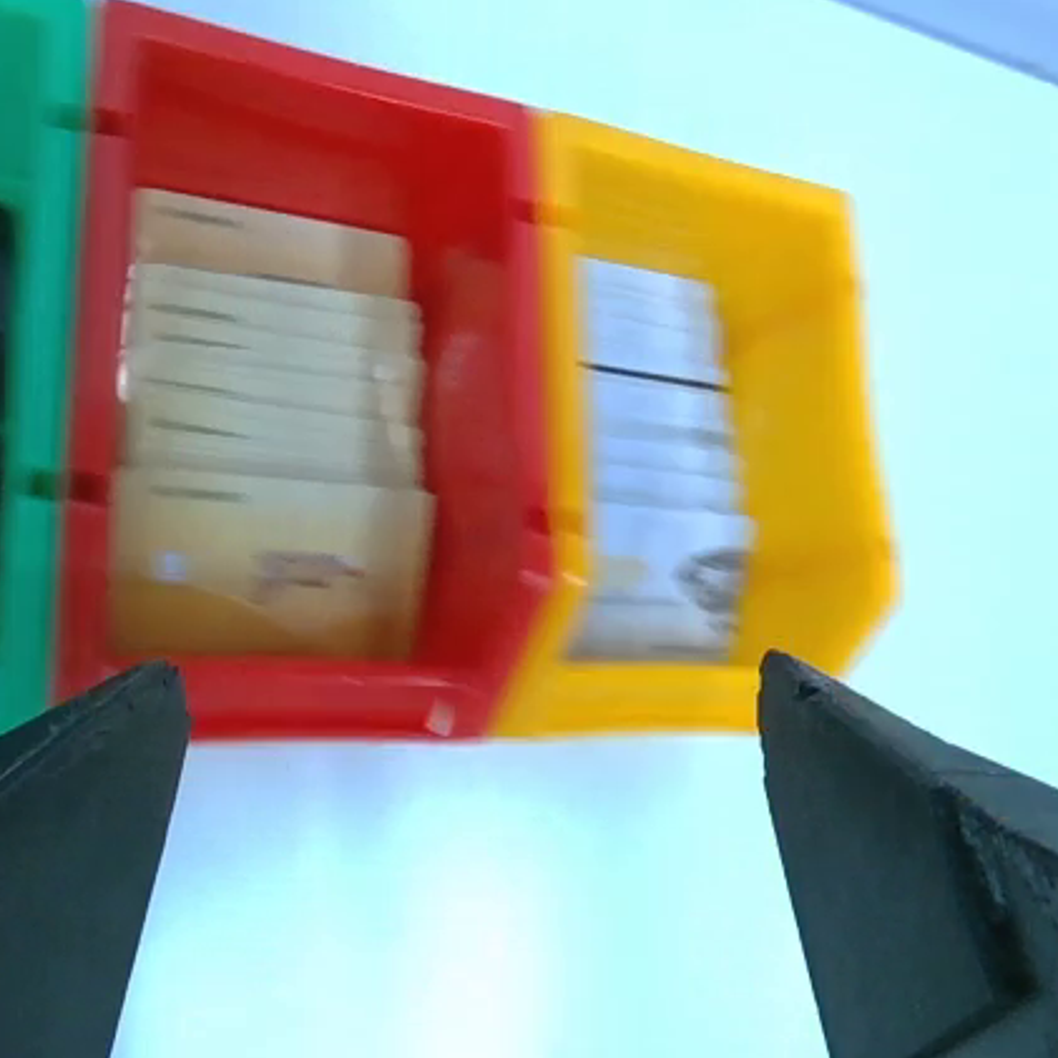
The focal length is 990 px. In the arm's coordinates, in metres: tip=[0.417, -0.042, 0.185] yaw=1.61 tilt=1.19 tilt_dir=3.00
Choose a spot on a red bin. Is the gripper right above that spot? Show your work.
Red bin: pixel (214, 114)
Spot straight below the gripper: (253, 757)
Offset right in the picture ≈ -0.034 m
Offset up in the picture ≈ 0.169 m
Picture right, in the arm's axes = (cos(yaw), sin(yaw)) = (cos(1.61), sin(1.61)) = (-0.039, 0.999)
Picture up, in the arm's axes = (-sin(yaw), cos(yaw)) = (-0.999, -0.039)
Move = offset right * picture right + offset up * picture up = -0.034 * (-0.039, 0.999) + 0.169 * (-0.999, -0.039) = (-0.168, -0.041) m
New position = tip + move = (0.417, -0.042) + (-0.168, -0.041) = (0.249, -0.083) m
Length of the move = sqrt((-0.168)^2 + (-0.041)^2) = 0.173 m
Lined up (within 0.02 m)? 0.173 >= 0.02, so no
